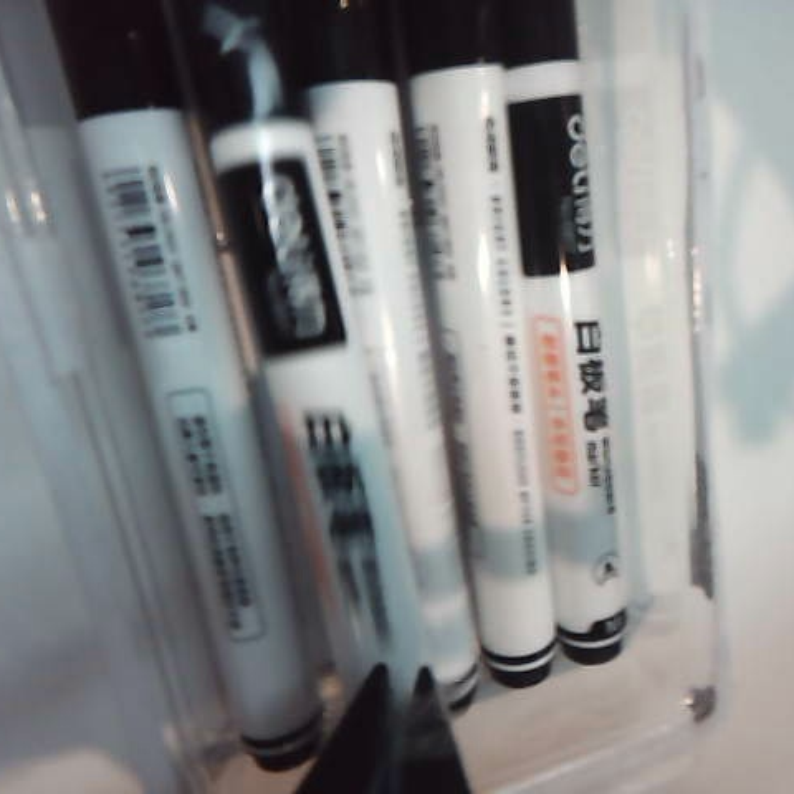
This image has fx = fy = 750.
Prompt: Along the approach direction, how far is the markers at (508, 381) past the fingertips? Answer in cm.
Response: 5.1

Prompt: State whether the grooves at (670, 331) appears left or right of the gripper.
Response: right

Prompt: I need to point straight at the markers at (508, 381). How much left/right, how much up/down? Answer in cm. Positive means right and down.
Response: +1.6, -1.9

Prompt: how far forward along the gripper's pointing direction is the grooves at (670, 331) relative to the finger tips
Answer in cm.
Response: 8.0

Prompt: How big a vertical shift, in the gripper's frame, aims the gripper at the grooves at (670, 331)? Answer in cm. Use signs: + is down.
Response: -1.6

